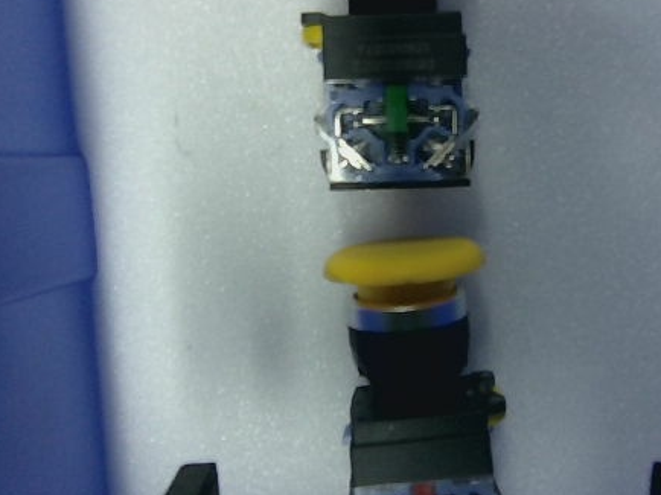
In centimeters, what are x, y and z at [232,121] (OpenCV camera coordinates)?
(-2.6, -3.4, 19.0)

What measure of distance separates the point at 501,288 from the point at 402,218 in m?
0.033

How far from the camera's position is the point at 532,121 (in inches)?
7.21

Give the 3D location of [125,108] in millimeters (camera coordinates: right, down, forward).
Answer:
(-54, -37, 192)

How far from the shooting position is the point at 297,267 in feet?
0.632

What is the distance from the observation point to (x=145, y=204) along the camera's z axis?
0.638 feet

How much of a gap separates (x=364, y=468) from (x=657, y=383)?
8.4 cm

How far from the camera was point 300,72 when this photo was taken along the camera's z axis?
187 millimetres

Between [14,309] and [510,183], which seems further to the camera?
[510,183]

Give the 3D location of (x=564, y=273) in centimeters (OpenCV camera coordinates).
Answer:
(6.3, 0.7, 18.6)

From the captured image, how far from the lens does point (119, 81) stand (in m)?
0.192

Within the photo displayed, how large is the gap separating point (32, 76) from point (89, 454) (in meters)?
0.097

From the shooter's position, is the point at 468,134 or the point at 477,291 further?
the point at 477,291

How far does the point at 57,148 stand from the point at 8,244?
3.5 centimetres

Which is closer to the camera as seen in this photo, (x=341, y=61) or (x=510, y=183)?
(x=341, y=61)

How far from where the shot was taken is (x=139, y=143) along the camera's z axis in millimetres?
193

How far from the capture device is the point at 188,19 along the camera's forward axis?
0.189 meters

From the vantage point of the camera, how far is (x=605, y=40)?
179 mm

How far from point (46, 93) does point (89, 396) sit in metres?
0.079

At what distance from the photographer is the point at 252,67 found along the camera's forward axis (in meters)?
0.188
